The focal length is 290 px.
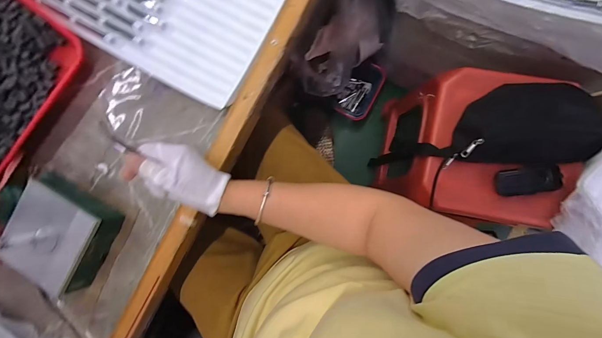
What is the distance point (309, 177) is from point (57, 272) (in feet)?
1.289

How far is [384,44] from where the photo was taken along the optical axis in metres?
0.858

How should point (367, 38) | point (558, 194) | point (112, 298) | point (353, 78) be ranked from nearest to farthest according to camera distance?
point (112, 298) → point (558, 194) → point (367, 38) → point (353, 78)

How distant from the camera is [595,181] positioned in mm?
473

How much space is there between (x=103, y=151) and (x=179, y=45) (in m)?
0.208

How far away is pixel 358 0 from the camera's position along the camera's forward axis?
23.43 inches

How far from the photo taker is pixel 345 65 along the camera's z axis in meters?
0.708

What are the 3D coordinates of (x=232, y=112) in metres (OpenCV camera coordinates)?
(-0.095, -0.079, 0.403)

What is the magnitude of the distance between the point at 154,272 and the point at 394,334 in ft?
1.154

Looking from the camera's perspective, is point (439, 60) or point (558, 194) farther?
point (439, 60)

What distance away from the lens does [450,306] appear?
0.178 m

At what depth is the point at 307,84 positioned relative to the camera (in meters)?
0.718

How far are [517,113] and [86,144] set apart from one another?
0.751 metres

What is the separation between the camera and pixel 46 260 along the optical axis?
397 millimetres

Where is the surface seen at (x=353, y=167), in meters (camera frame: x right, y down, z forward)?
(0.202, -0.005, 1.083)

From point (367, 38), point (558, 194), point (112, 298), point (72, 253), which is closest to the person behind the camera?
point (72, 253)

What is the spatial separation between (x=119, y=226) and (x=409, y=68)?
2.790 feet

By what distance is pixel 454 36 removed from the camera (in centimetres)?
58.8

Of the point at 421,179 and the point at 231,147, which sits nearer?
the point at 231,147

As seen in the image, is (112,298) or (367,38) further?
(367,38)

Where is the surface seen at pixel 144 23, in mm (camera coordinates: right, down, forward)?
(-225, -210, 426)

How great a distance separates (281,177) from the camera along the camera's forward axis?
19.28 inches

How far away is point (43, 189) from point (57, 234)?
0.064 meters
